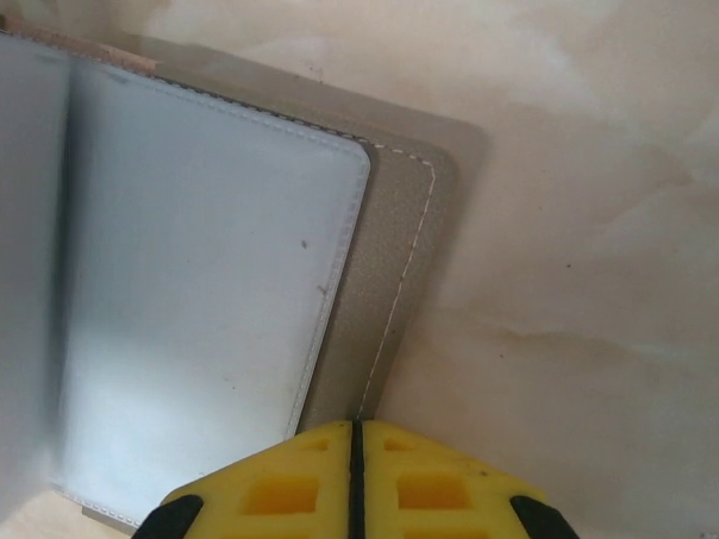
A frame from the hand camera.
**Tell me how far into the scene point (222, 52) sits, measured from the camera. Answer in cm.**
about 8.9 centimetres

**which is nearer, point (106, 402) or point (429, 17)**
point (429, 17)

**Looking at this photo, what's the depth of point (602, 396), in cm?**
about 8.2 centimetres

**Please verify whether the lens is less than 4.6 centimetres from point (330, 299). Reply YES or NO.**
NO

